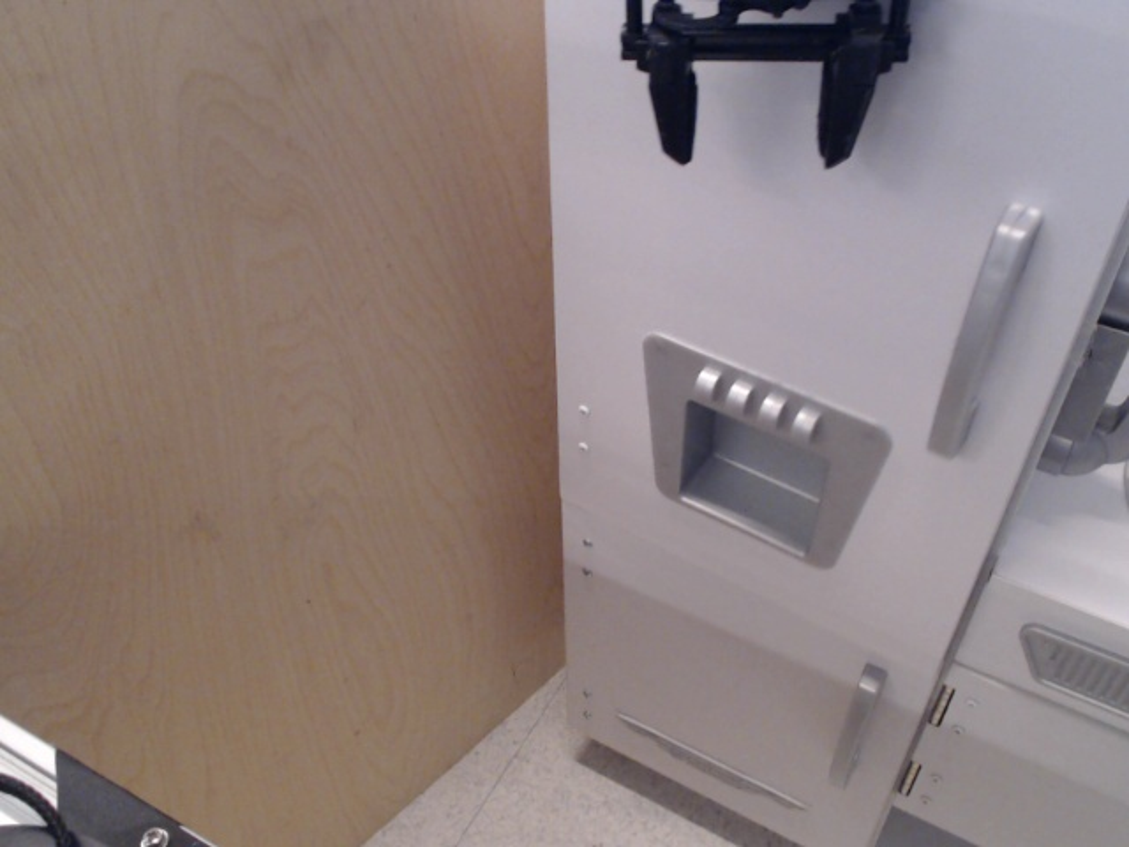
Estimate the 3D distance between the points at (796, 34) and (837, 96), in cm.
2.6
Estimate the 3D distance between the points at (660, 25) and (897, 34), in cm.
8.1
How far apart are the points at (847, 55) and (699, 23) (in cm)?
5.5
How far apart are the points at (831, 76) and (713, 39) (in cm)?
4.8
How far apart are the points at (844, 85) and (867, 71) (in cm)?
0.9
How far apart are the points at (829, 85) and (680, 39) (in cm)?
6.0
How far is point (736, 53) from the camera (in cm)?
38.2
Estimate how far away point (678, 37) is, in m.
0.374
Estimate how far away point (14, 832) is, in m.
0.259
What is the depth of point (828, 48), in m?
0.376
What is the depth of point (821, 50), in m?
0.377
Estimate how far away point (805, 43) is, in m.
0.376
